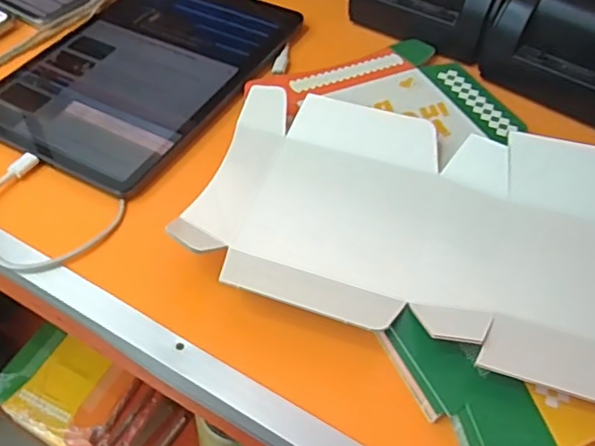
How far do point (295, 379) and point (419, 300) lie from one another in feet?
0.278

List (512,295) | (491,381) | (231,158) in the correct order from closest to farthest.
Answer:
(491,381)
(512,295)
(231,158)

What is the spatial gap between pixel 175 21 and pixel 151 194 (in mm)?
203

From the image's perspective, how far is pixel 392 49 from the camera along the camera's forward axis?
0.508 meters

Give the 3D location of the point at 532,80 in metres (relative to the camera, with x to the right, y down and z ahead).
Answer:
(0.182, -0.111, 0.480)

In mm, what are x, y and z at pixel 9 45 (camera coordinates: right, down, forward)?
(-245, -151, 496)

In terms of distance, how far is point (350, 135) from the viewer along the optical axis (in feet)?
1.400

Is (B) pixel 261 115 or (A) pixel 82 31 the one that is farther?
(A) pixel 82 31

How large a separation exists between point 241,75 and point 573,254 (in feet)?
0.888

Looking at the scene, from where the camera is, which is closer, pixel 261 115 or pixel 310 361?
pixel 310 361

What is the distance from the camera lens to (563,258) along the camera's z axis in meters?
0.374

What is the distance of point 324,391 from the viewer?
1.141ft

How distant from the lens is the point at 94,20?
0.520m

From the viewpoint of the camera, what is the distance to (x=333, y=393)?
0.346 meters

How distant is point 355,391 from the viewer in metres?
0.344

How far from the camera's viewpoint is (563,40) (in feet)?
1.493

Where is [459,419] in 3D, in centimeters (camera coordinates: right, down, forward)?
(8.0, 9.8, 30.4)

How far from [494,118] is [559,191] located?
0.278ft

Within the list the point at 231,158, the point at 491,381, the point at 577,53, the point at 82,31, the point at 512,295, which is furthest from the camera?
the point at 82,31

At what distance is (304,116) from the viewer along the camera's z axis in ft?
1.409

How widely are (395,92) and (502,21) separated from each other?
3.75 inches

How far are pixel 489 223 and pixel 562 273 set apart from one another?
51 millimetres

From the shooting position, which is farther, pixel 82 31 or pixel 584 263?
pixel 82 31
